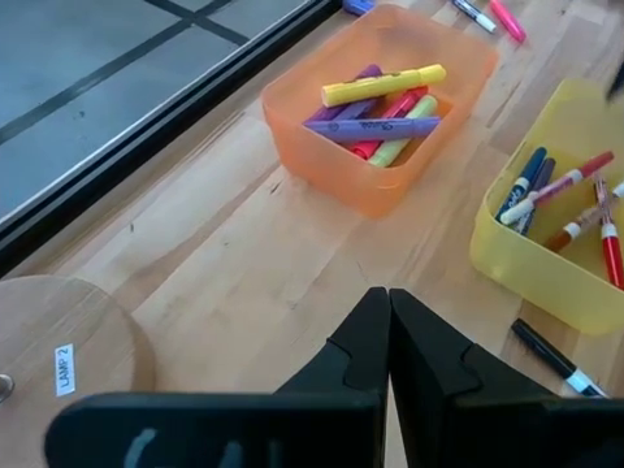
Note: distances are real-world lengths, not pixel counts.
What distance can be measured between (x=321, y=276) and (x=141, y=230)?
0.145 metres

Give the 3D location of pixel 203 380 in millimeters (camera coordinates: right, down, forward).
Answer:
(-68, 93, 273)

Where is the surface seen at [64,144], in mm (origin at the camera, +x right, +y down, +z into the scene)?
(-921, -334, 1676)

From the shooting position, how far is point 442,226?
1.086ft

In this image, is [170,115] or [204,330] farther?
[170,115]

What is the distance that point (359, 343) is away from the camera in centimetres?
7.2

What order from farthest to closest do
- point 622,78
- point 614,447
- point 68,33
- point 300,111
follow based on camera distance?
point 68,33, point 300,111, point 622,78, point 614,447

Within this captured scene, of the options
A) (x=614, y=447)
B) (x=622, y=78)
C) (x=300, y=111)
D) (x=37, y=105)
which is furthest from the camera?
(x=37, y=105)

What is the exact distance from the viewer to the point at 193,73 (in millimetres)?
1889

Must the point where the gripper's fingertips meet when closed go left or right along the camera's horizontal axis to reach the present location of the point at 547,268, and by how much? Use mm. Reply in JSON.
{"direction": "right", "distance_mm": 126}

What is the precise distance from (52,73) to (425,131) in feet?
6.784

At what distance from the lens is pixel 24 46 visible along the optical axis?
204.2 centimetres

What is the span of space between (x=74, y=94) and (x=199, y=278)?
1.870m

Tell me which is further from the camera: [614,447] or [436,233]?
[436,233]

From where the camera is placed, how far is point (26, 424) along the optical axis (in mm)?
232

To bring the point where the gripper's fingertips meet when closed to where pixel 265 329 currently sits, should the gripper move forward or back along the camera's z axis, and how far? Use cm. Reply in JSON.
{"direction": "forward", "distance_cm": 18.2}

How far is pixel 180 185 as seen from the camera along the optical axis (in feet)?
1.188

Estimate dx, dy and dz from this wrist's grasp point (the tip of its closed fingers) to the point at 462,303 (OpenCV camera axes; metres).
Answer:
(0.087, 0.030, 0.185)

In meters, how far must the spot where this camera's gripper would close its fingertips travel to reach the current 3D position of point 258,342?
0.193

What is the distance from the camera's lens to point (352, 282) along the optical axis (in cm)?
30.6

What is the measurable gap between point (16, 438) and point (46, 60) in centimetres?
219.9

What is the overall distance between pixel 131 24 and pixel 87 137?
771 mm

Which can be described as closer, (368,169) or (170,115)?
(368,169)

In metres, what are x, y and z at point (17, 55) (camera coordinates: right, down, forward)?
(-1.295, -0.793, 2.005)

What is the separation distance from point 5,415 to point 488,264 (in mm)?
301

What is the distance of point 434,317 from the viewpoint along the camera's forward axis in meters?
0.084

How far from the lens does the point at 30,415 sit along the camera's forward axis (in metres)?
0.235
